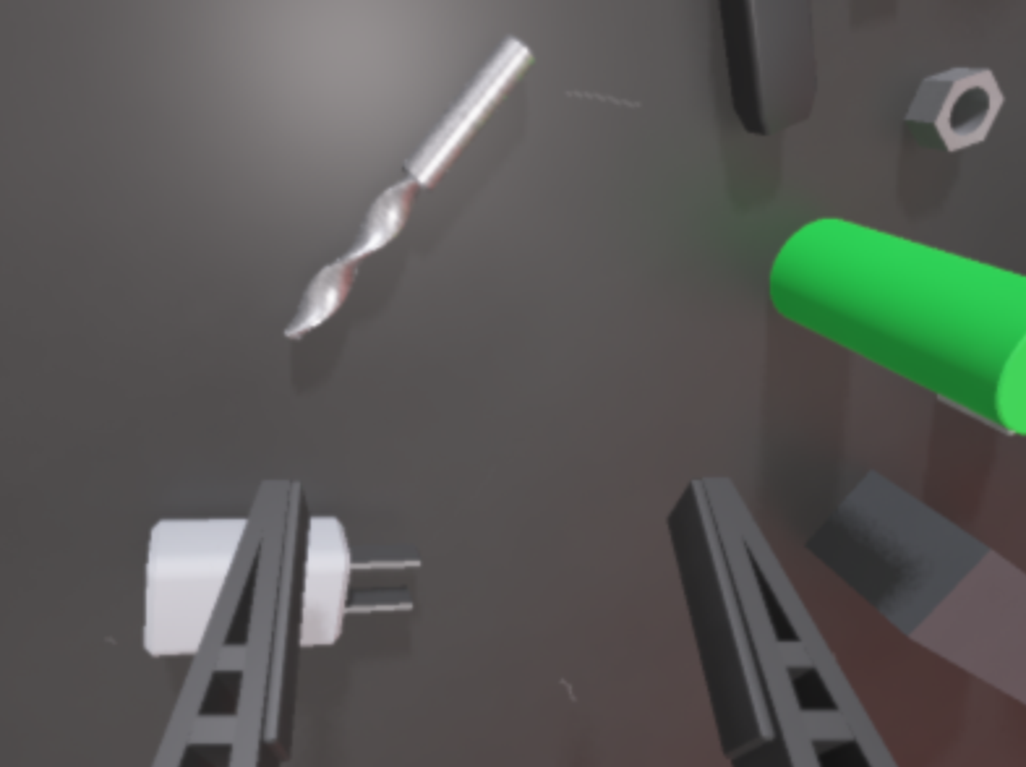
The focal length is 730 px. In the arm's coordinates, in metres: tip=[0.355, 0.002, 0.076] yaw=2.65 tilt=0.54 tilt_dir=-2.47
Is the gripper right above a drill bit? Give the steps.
Drill bit: at (421, 173)
Spot straight below the gripper: (426, 387)
Gap right in the picture ≈ -0.004 m
Gap up in the picture ≈ 0.051 m
Picture right, in the arm's axes = (cos(yaw), sin(yaw)) = (cos(2.65), sin(2.65)) = (-0.882, 0.472)
Picture up, in the arm's axes = (-sin(yaw), cos(yaw)) = (-0.472, -0.882)
Move = gap right × picture right + gap up × picture up = -0.004 × (-0.882, 0.472) + 0.051 × (-0.472, -0.882) = (-0.021, -0.047) m
Goal = tip + move = (0.355, 0.002) + (-0.021, -0.047) = (0.334, -0.045) m
Length of the move = √((-0.021)² + (-0.047)²) = 0.051 m
Lined up (within 0.02 m)? 0.051 ≥ 0.02, so no
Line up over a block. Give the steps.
Block: at (954, 593)
Spot straight below the gripper: (426, 387)
Gap right in the picture ≈ 0.130 m
Gap up in the picture ≈ -0.055 m
Picture right, in the arm's axes = (cos(yaw), sin(yaw)) = (cos(2.65), sin(2.65)) = (-0.882, 0.472)
Picture up, in the arm's axes = (-sin(yaw), cos(yaw)) = (-0.472, -0.882)
Move = gap right × picture right + gap up × picture up = 0.130 × (-0.882, 0.472) + (-0.055) × (-0.472, -0.882) = (-0.089, 0.110) m
Goal = tip + move = (0.355, 0.002) + (-0.089, 0.110) = (0.266, 0.112) m
Length of the move = √((-0.089)² + 0.110²) = 0.141 m
Lined up to begin with (within 0.02 m)? 0.141 ≥ 0.02, so no
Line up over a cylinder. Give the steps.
Cylinder: at (951, 322)
Spot straight below the gripper: (426, 387)
Gap right in the picture ≈ 0.089 m
Gap up in the picture ≈ 0.027 m
Picture right, in the arm's axes = (cos(yaw), sin(yaw)) = (cos(2.65), sin(2.65)) = (-0.882, 0.472)
Picture up, in the arm's axes = (-sin(yaw), cos(yaw)) = (-0.472, -0.882)
Move = gap right × picture right + gap up × picture up = 0.089 × (-0.882, 0.472) + 0.027 × (-0.472, -0.882) = (-0.091, 0.018) m
Goal = tip + move = (0.355, 0.002) + (-0.091, 0.018) = (0.264, 0.020) m
Length of the move = √((-0.091)² + 0.018²) = 0.093 m
Lined up to begin with (within 0.02 m)? 0.093 ≥ 0.02, so no
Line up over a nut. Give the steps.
Nut: at (967, 113)
Spot straight below the gripper: (426, 387)
Gap right in the picture ≈ 0.130 m
Gap up in the picture ≈ 0.060 m
Picture right, in the arm's axes = (cos(yaw), sin(yaw)) = (cos(2.65), sin(2.65)) = (-0.882, 0.472)
Picture up, in the arm's axes = (-sin(yaw), cos(yaw)) = (-0.472, -0.882)
Move = gap right × picture right + gap up × picture up = 0.130 × (-0.882, 0.472) + 0.060 × (-0.472, -0.882) = (-0.143, 0.008) m
Goal = tip + move = (0.355, 0.002) + (-0.143, 0.008) = (0.212, 0.010) m
Length of the move = √((-0.143)² + 0.008²) = 0.143 m
Lined up to begin with (within 0.02 m)? 0.143 ≥ 0.02, so no
